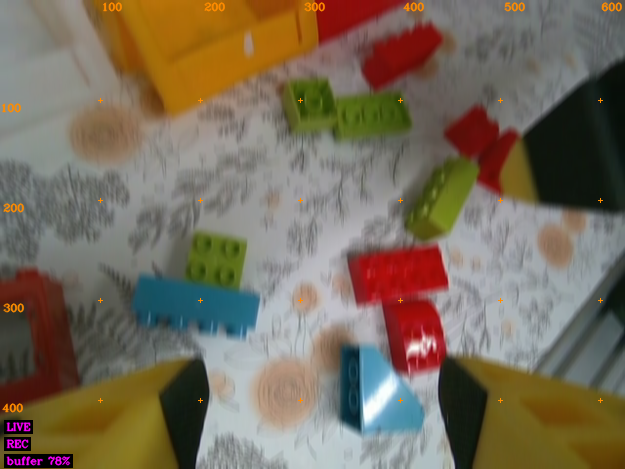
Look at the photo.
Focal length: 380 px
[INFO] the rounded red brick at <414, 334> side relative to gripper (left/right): Right
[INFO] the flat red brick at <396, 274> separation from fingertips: 168 mm
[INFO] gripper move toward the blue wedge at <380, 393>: Right: 35 mm, then down: 103 mm, then forward: 86 mm
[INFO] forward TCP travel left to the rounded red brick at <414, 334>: 124 mm
